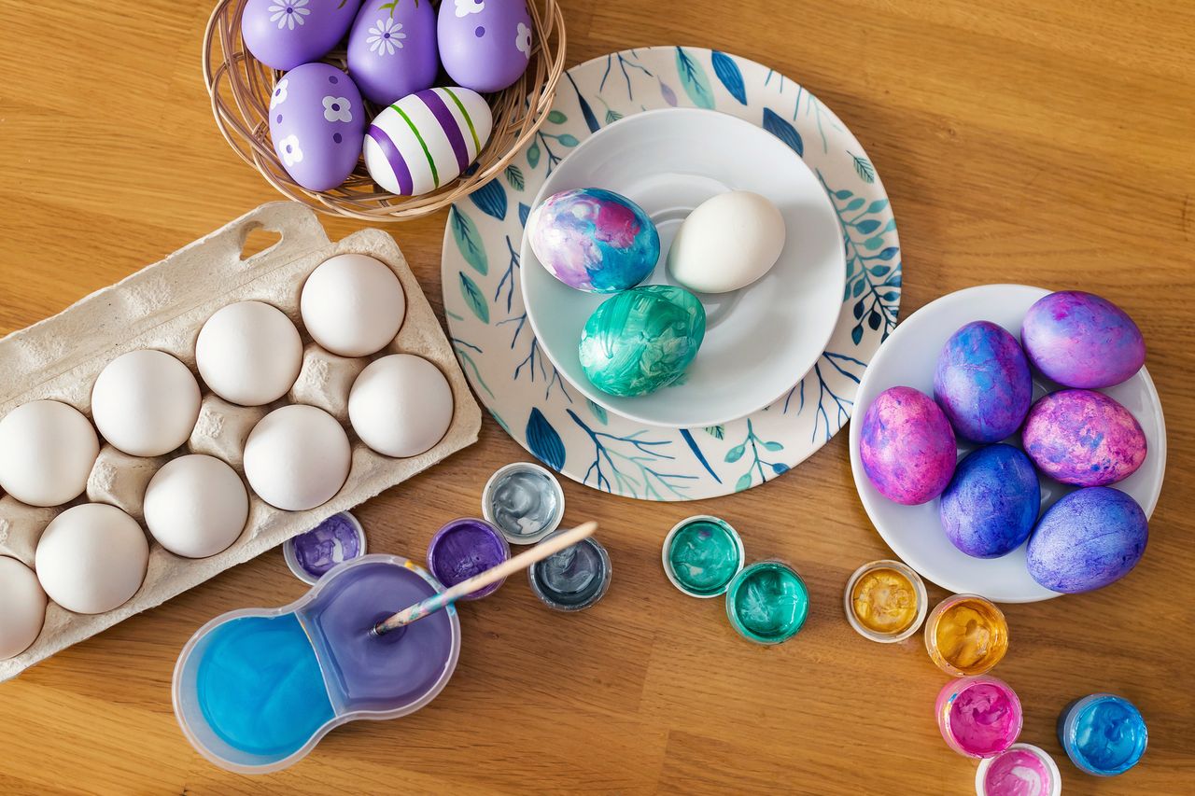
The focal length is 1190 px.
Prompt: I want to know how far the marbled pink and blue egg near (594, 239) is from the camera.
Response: Estimated at 49.9 cm.

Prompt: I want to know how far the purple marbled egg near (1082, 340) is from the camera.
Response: Estimated at 50.5 cm.

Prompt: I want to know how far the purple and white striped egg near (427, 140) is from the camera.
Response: Estimated at 49.6 cm.

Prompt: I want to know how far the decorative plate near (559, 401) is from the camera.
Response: Estimated at 54.0 cm.

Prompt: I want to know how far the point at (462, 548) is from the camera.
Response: Estimated at 53.5 cm.

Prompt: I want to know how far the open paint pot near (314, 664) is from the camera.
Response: Estimated at 50.3 cm.

